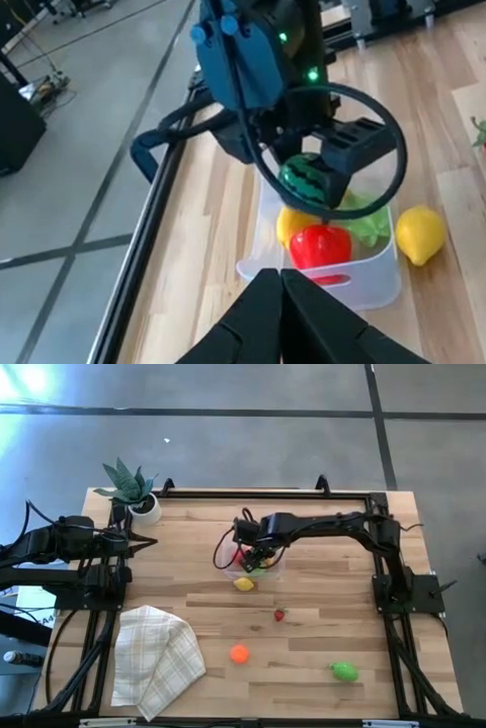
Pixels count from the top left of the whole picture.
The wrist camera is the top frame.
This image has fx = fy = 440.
Input: Should you shift left or right to be lined up with the tupperware @ (331, 273)?
Output: right
Input: Is the tupperware @ (331, 273) still farther away than 40 cm along the line the tool tip is pointing? (Y/N)
Output: N
